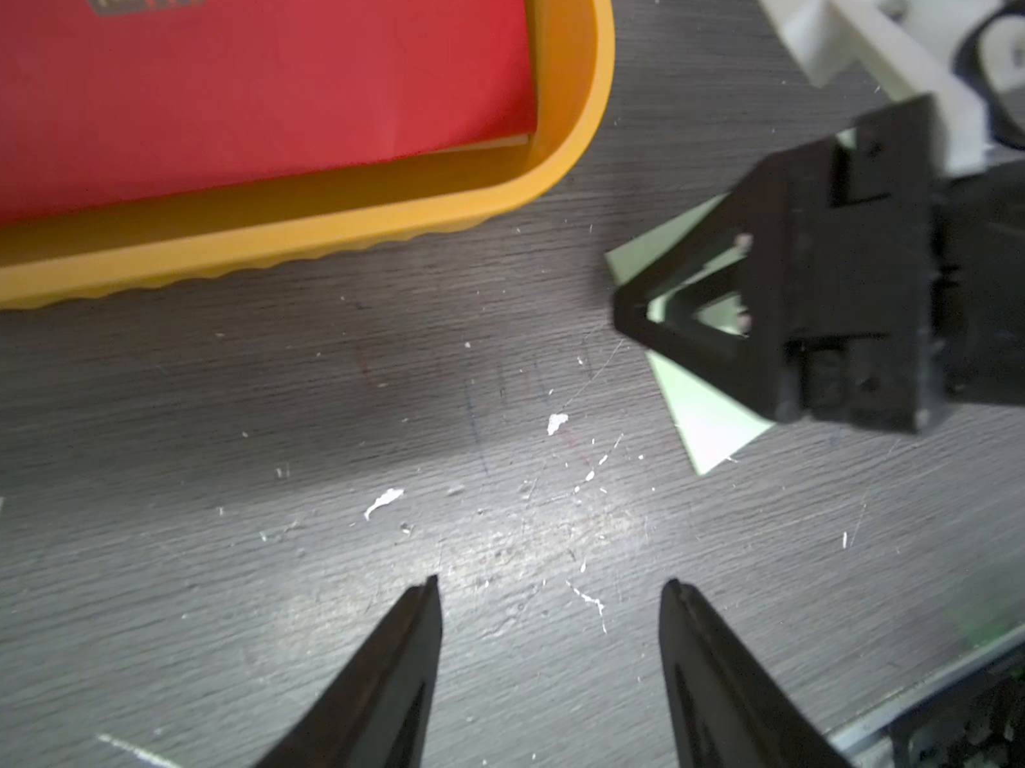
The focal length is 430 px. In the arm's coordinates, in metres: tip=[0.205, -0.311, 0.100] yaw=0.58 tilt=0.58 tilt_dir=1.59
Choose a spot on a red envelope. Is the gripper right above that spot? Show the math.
Red envelope: at (83, 102)
Going straight down, the gripper lands at: (470, 505)
Offset right in the picture ~ -0.124 m
Offset up in the picture ~ 0.132 m
Picture right, in the arm's axes = (cos(yaw), sin(yaw)) = (cos(0.58), sin(0.58)) = (0.836, 0.548)
Picture up, in the arm's axes = (-sin(yaw), cos(yaw)) = (-0.548, 0.836)
Move = offset right * picture right + offset up * picture up = -0.124 * (0.836, 0.548) + 0.132 * (-0.548, 0.836) = (-0.176, 0.042) m
Target = tip + move = (0.205, -0.311) + (-0.176, 0.042) = (0.029, -0.269) m
Distance to move = sqrt((-0.176)**2 + 0.042**2) = 0.181 m
Lined up (within 0.02 m)? 0.181 >= 0.02, so no
